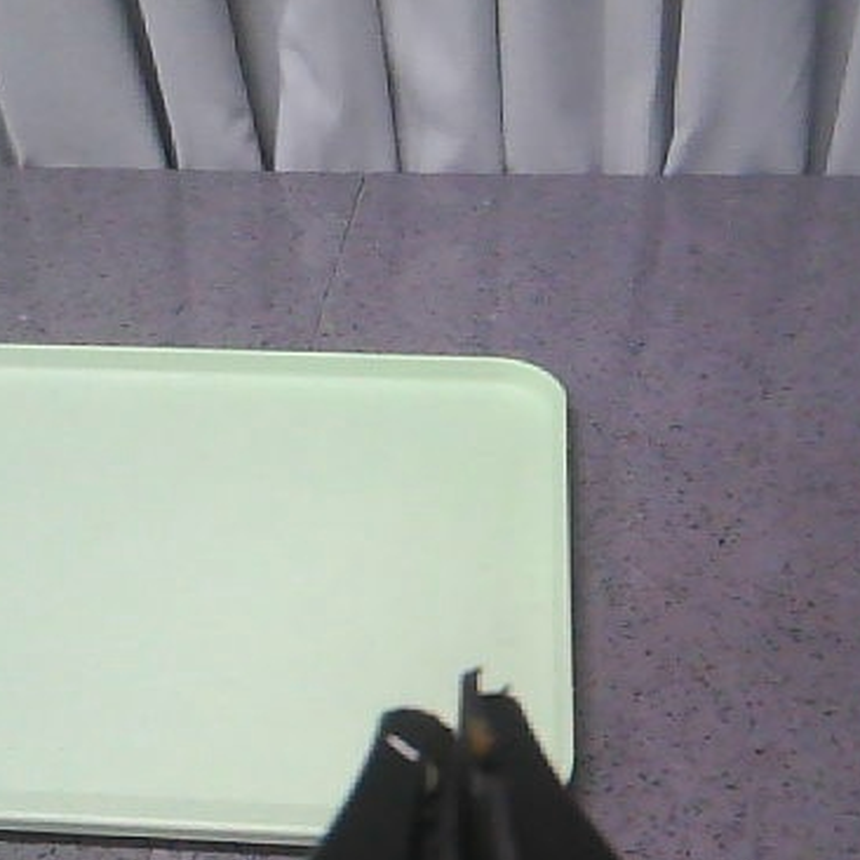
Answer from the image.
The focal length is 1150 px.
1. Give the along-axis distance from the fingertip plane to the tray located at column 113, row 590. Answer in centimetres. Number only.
28.8
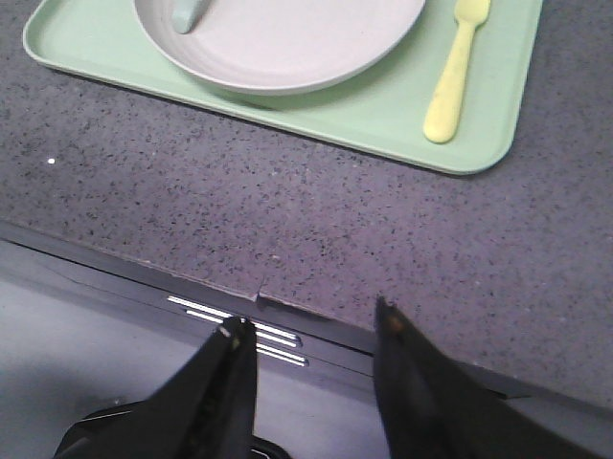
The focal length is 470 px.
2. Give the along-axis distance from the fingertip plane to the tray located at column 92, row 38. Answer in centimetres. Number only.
30.2
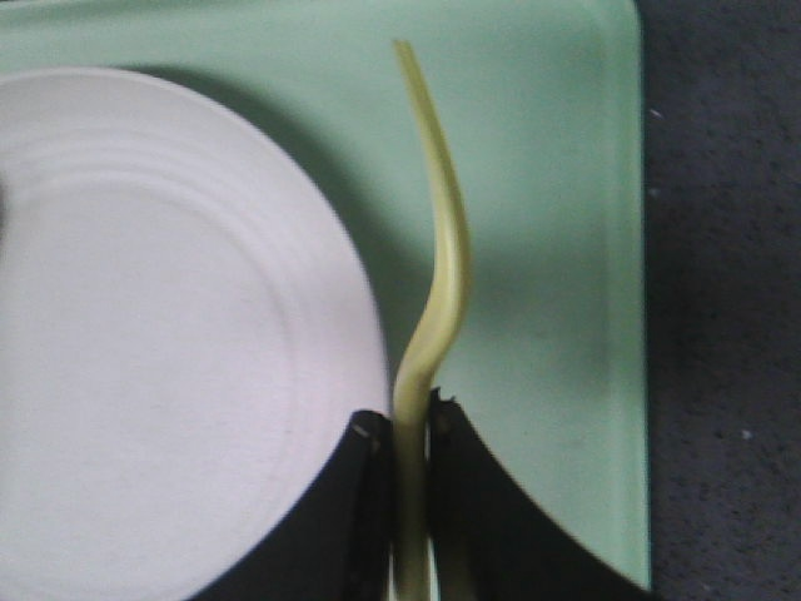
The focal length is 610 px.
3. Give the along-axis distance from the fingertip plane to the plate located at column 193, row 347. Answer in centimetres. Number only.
10.4
